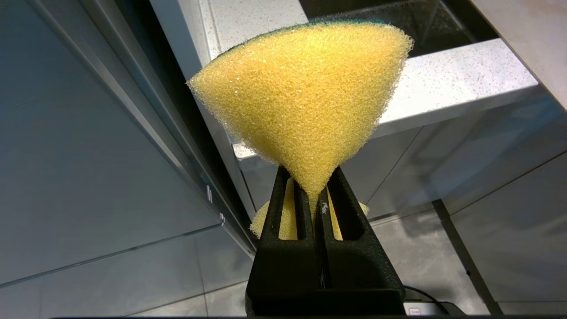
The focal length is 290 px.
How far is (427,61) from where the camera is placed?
1.463ft

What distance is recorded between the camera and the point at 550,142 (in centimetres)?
63.8

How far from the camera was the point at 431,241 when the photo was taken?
1156 mm

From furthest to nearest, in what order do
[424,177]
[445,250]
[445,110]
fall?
1. [445,250]
2. [424,177]
3. [445,110]

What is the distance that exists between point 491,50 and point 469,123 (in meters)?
0.119

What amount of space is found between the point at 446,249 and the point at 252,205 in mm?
962

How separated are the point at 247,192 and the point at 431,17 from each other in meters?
0.682

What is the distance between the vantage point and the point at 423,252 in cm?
113.9

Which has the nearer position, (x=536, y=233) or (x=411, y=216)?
(x=536, y=233)

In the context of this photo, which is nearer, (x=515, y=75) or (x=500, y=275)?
(x=515, y=75)

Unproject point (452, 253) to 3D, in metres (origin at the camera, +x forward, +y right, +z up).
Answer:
(1.131, 0.659, -0.355)

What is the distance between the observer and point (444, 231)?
117.1 centimetres

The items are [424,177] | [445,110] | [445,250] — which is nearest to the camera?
[445,110]

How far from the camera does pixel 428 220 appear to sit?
119.6 cm

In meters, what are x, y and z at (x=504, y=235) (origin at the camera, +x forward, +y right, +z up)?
(0.857, 0.654, -0.216)

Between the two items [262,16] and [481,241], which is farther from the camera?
[481,241]

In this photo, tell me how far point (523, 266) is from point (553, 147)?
0.390 metres

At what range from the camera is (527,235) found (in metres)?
0.775

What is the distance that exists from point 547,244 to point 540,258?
0.196ft

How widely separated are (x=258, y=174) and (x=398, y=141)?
240mm

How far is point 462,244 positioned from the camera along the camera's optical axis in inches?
41.99

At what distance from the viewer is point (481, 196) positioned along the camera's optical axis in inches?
35.36

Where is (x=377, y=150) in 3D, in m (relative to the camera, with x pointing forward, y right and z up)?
(0.495, 0.158, 0.022)
